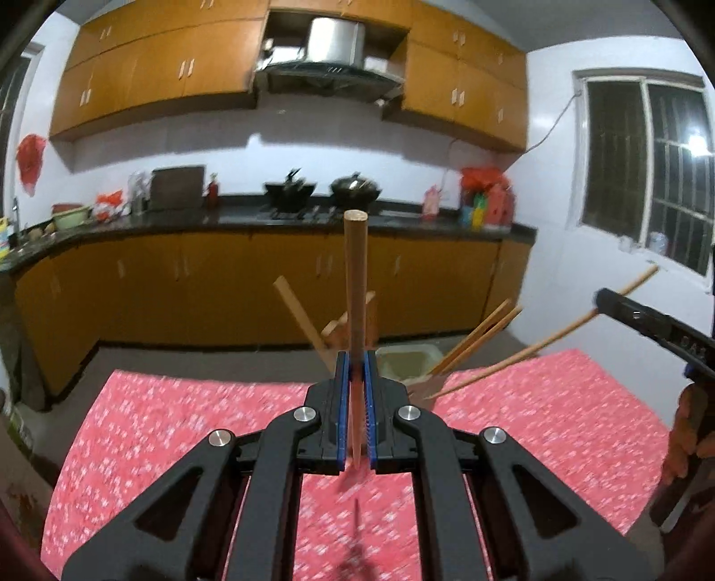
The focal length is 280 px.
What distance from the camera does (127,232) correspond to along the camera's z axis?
1047 mm

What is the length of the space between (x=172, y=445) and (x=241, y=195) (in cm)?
170.0

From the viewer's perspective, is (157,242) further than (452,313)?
No

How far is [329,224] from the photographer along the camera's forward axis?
53.36 inches

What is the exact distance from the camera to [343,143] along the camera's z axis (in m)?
1.73

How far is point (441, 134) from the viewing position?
1.86 m

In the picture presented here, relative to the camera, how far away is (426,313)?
1.74 m

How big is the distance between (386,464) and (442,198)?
2257 millimetres

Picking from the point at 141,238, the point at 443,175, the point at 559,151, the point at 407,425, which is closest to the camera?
the point at 407,425

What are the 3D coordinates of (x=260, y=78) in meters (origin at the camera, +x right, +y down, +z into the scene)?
(-0.560, -1.236, 1.186)

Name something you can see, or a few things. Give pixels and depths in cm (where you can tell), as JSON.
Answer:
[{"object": "holder", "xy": [425, 387], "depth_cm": 31.6}, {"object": "chopstick", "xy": [355, 286]}]

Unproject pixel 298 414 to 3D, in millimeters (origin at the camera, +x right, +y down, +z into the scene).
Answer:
(-18, 38, 77)

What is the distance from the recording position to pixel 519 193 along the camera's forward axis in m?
1.87

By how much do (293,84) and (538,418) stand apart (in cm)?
191.7

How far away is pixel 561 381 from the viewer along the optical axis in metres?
0.51

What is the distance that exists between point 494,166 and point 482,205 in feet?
1.70

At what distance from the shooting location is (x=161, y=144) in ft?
4.46

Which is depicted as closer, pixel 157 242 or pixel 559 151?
pixel 157 242
